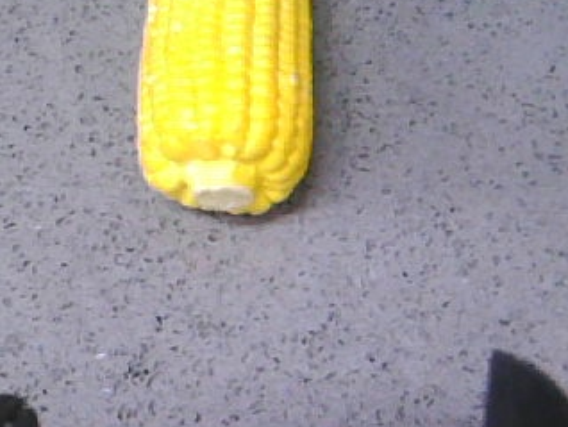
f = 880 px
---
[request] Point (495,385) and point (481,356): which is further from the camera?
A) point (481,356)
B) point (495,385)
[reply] A
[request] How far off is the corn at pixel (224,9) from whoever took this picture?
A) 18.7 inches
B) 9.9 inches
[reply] B
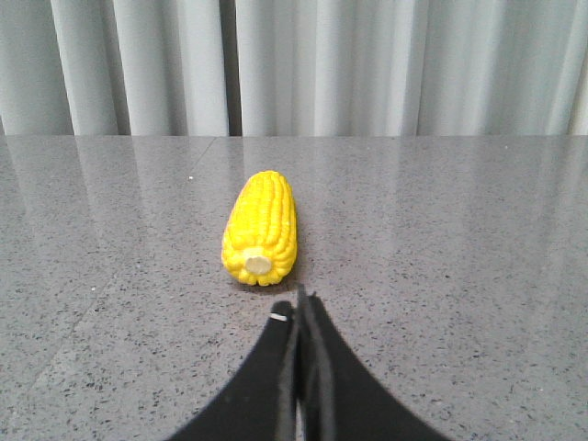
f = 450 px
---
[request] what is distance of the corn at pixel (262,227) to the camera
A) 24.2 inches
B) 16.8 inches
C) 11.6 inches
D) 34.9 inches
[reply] C
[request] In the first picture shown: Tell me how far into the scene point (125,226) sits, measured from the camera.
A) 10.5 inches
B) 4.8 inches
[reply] A
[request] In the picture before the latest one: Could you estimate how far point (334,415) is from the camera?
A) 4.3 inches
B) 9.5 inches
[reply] B
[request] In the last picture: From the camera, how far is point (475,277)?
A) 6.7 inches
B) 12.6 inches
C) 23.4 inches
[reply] B
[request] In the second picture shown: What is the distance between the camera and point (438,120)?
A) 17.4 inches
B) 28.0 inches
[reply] B
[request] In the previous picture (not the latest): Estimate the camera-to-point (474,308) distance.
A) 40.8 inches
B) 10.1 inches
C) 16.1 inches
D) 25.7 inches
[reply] B
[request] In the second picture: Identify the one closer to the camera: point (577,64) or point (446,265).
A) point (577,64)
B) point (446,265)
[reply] B
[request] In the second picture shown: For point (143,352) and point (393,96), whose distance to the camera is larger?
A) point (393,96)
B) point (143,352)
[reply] A
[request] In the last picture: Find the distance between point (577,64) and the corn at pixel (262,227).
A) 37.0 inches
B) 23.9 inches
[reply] B
